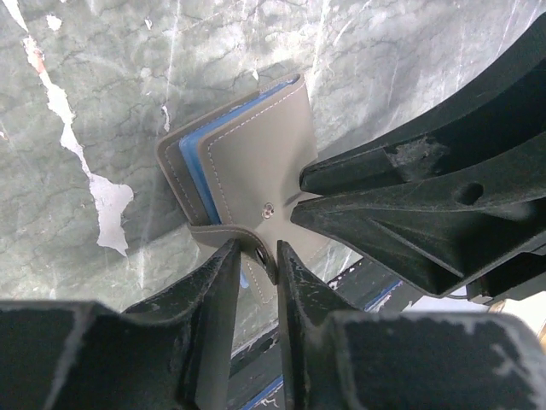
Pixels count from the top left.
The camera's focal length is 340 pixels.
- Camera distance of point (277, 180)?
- 165 millimetres or so.
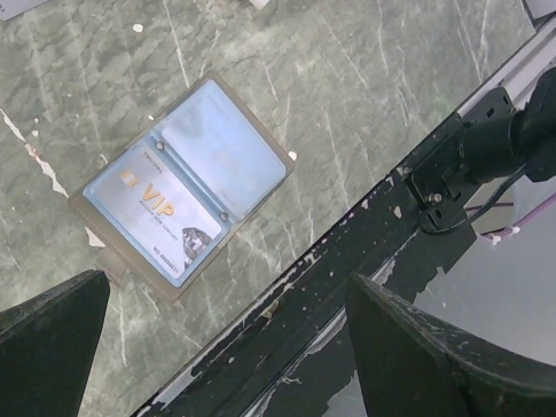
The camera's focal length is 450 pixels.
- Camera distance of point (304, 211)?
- 395 millimetres or so.
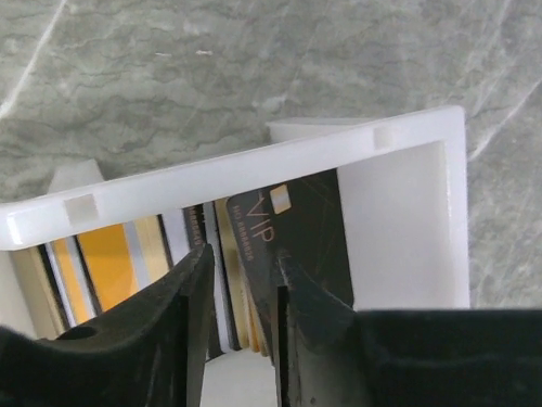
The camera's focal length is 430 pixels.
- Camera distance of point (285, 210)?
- 185 millimetres or so.
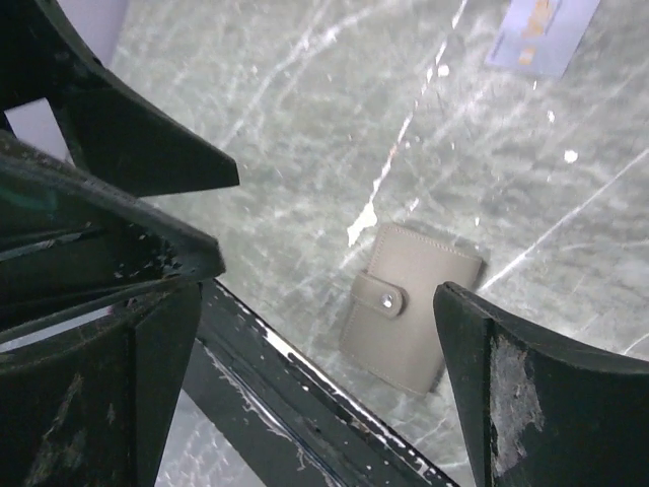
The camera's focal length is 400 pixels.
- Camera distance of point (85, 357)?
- 82 millimetres or so.
